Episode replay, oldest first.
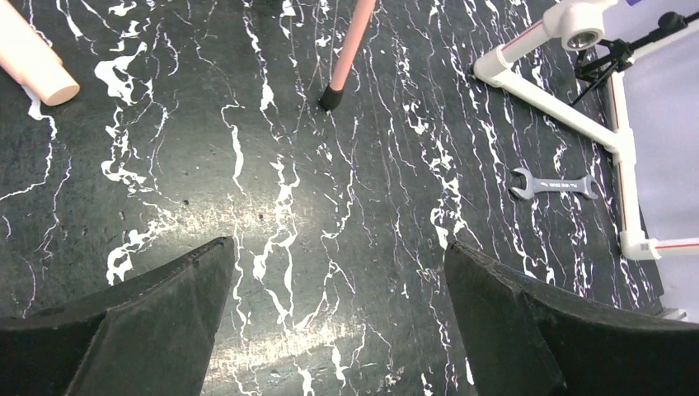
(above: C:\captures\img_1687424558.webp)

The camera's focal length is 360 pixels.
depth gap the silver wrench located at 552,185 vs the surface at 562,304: 18.3 in
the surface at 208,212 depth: 11.8 in
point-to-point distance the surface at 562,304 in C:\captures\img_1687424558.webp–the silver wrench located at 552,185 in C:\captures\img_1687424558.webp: 21.3 in
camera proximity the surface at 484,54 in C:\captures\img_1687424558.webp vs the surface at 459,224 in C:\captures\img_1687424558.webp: the surface at 459,224 in C:\captures\img_1687424558.webp
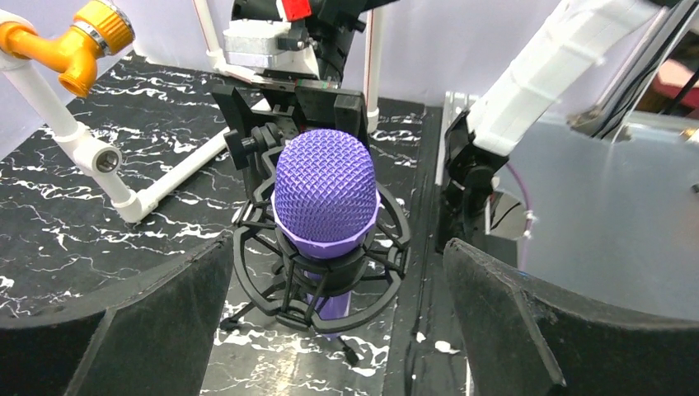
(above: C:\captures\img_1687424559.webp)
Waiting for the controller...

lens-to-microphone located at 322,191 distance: 5.4 in
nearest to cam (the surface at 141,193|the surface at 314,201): the surface at 314,201
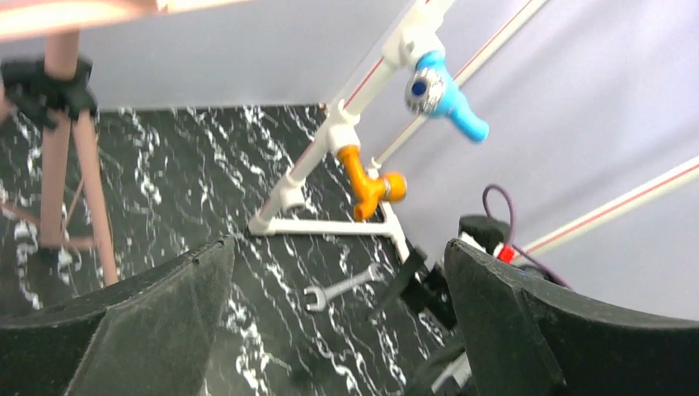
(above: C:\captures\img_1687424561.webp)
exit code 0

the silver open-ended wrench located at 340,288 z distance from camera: 27.9 in
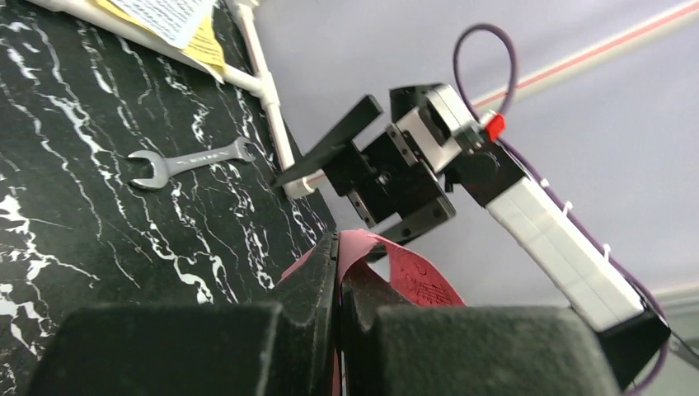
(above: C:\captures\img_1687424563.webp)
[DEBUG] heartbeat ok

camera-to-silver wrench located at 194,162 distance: 18.0 in
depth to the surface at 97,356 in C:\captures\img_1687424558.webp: 2.6 in
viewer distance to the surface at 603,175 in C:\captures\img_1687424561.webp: 25.0 in
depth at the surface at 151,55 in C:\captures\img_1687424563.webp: 18.1 in
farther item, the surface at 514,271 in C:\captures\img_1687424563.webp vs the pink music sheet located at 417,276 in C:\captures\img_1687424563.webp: the surface at 514,271 in C:\captures\img_1687424563.webp
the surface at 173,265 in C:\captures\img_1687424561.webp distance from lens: 4.2 in
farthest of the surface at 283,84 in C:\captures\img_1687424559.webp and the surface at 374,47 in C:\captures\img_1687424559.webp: the surface at 374,47 in C:\captures\img_1687424559.webp
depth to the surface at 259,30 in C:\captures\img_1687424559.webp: 10.0 in
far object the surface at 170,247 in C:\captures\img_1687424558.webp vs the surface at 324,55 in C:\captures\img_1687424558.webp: the surface at 324,55 in C:\captures\img_1687424558.webp
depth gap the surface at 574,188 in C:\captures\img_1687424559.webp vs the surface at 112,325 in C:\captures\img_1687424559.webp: 20.7 in
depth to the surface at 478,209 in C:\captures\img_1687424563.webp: 27.1 in
